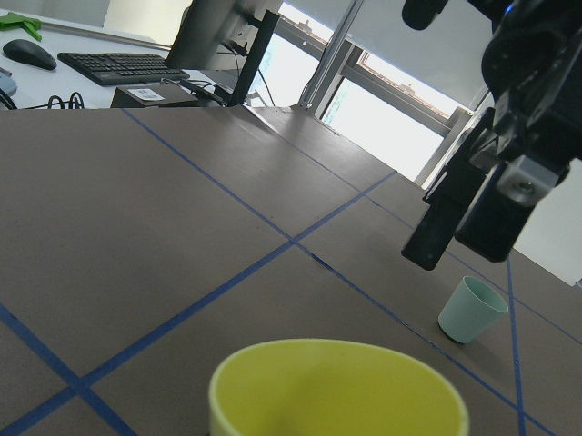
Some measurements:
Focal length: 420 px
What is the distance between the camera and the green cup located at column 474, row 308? 62.2 cm
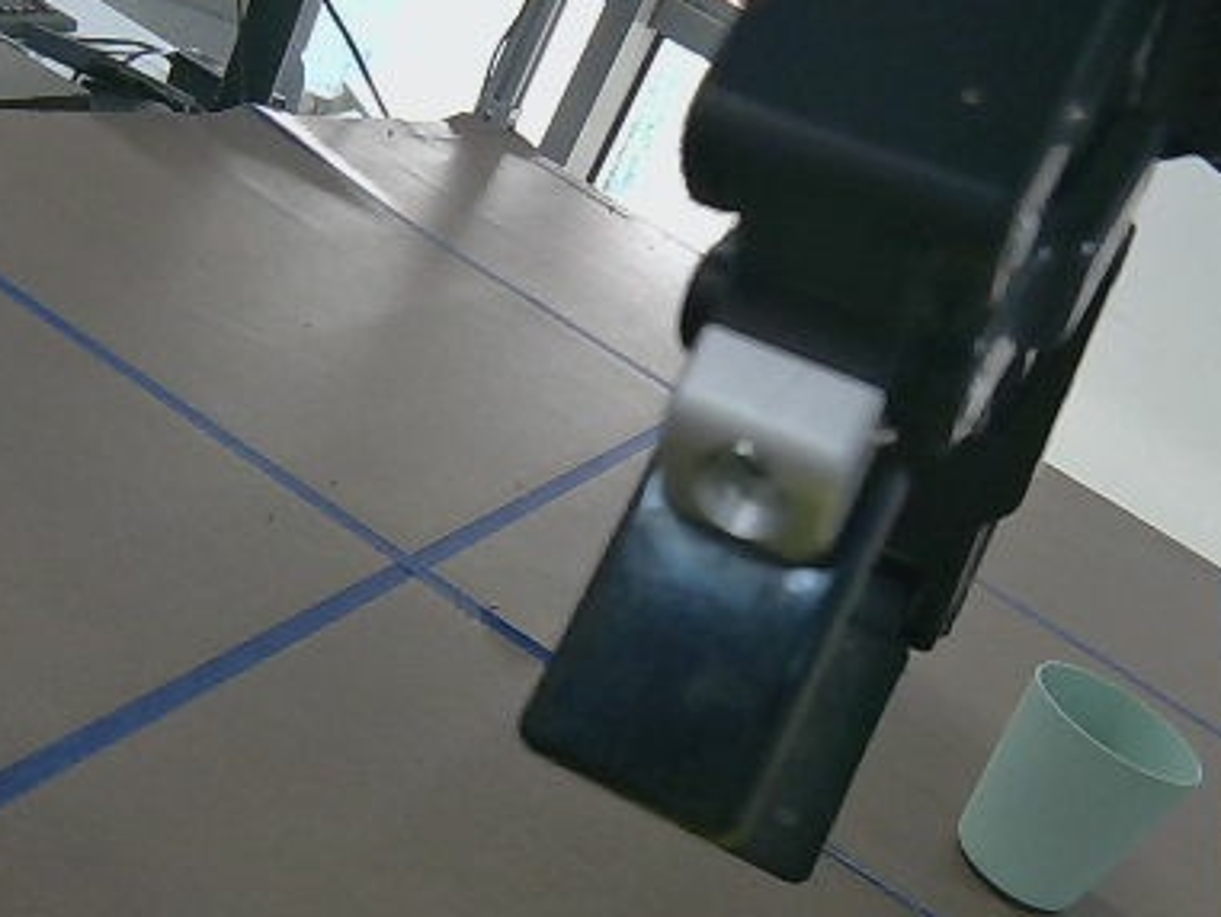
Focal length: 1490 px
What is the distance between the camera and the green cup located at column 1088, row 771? 59.8 cm
